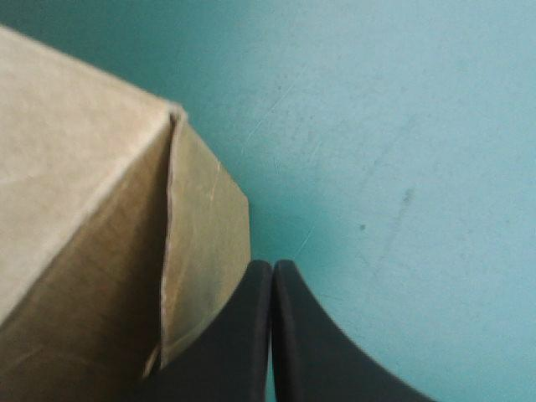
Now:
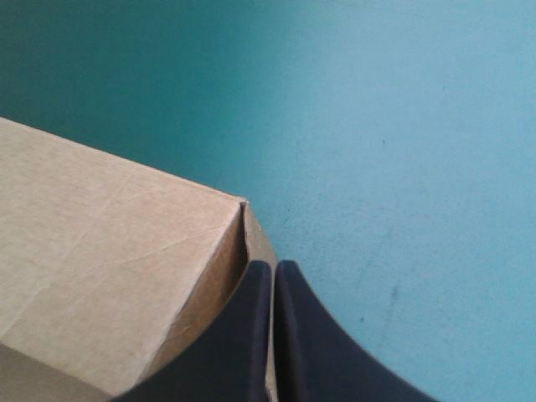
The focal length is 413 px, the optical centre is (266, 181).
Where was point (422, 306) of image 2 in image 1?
[439, 215]
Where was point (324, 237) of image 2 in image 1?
[324, 125]
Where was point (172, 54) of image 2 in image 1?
out of view
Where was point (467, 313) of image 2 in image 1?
[494, 225]
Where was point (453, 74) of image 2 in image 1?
out of view
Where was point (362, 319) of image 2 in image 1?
[363, 227]
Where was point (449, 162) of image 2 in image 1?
[502, 28]
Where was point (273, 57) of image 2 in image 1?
out of view
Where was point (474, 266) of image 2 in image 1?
[512, 168]
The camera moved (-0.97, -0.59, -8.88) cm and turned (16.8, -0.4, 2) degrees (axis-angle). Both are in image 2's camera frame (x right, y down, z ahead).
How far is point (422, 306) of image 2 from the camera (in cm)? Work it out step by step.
Match in image 1: (439, 215)
Lens distortion: small
With the camera's turn undone = (439, 215) rotated by (-16.8, 0.4, -2) degrees = (458, 337)
Shift in x = 458 − 422 = 36 px
Pixels from centre = 458 − 266 = 192 px
Depth = (focal length × move right − pixels from centre × move ahead) ÷ shift = (413 × (-0.97) − 192 × (-8.88)) ÷ 36 = (-400.61 − (-1704.96)) ÷ 36 = 1304.35 ÷ 36 = 36.2 cm
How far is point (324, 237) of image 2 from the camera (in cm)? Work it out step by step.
Match in image 1: (324, 125)
Lens distortion: small
With the camera's turn undone = (324, 125) rotated by (-16.8, 0.4, -2) degrees = (327, 245)
Shift in y = 245 − 237 = 8 px, too small to triangulate
Depth by eye ≈ 38.3 cm
